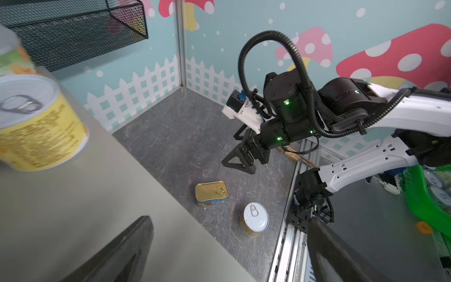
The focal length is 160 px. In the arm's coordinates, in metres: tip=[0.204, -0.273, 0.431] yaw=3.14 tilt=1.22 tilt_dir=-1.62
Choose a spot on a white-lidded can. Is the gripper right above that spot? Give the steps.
White-lidded can: at (254, 219)
Going straight down, the gripper lands at: (216, 252)
Gap right in the picture ≈ 0.129 m
Gap up in the picture ≈ 0.117 m
Picture right, in the arm's axes = (cos(yaw), sin(yaw)) = (cos(3.14), sin(3.14)) = (-1.000, 0.002)
Picture up, in the arm's axes = (-sin(yaw), cos(yaw)) = (-0.002, -1.000)
Move = gap right × picture right + gap up × picture up = 0.129 × (-1.000, 0.002) + 0.117 × (-0.002, -1.000) = (-0.129, -0.117) m
Target = tip + move = (0.204, -0.273) + (-0.129, -0.117) = (0.075, -0.390) m
Distance to move = √((-0.129)² + (-0.117)²) = 0.174 m
Lined up (within 0.02 m)? 0.174 ≥ 0.02, so no
